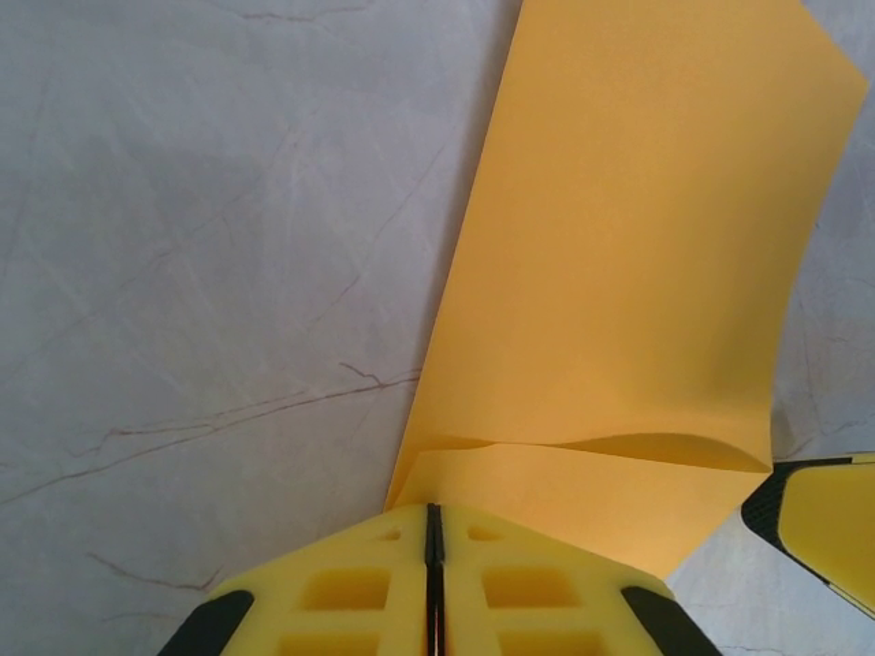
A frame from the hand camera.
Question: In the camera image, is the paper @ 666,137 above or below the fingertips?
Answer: Above

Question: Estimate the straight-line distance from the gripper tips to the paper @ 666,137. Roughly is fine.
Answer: Around 9 centimeters

